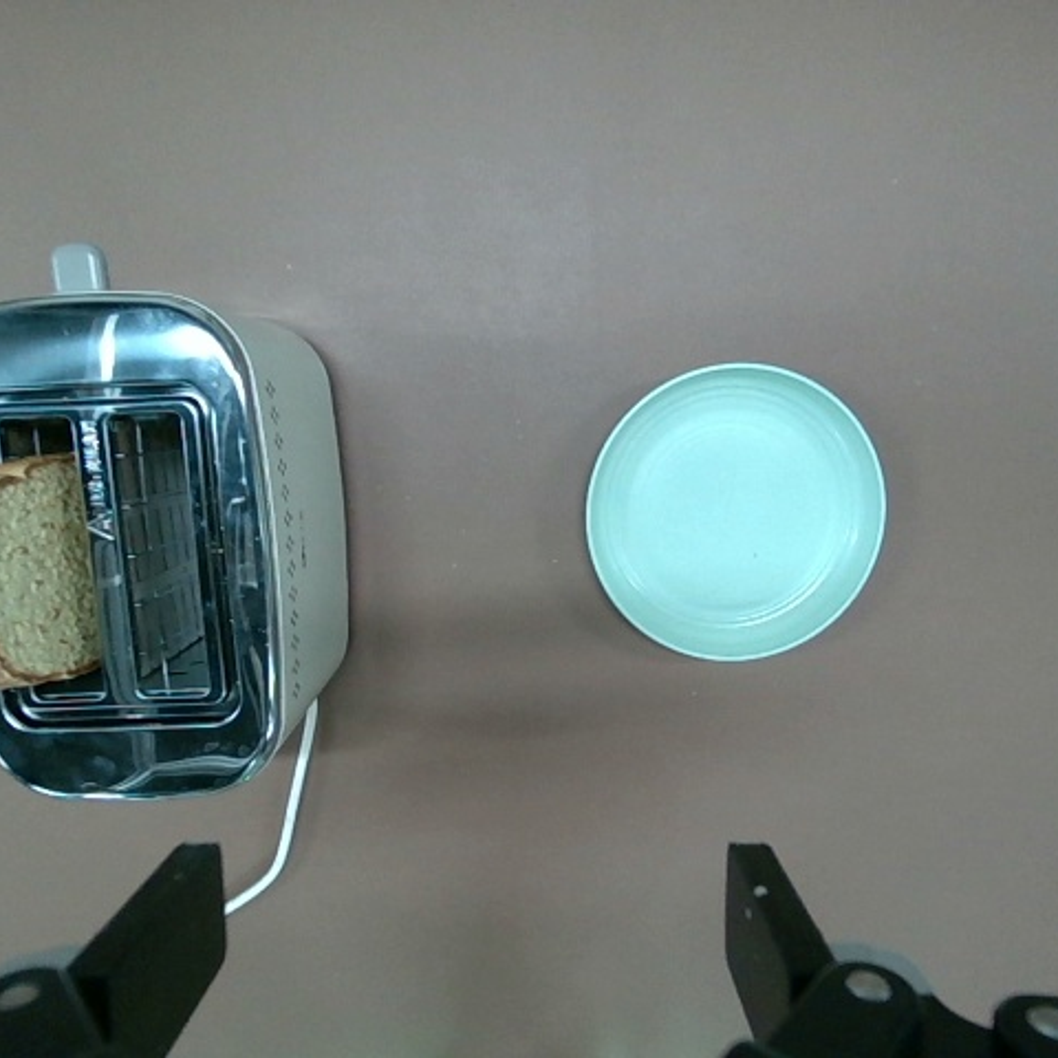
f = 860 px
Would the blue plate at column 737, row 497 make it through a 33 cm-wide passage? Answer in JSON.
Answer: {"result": true}
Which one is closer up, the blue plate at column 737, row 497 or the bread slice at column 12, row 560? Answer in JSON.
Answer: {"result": "bread slice"}
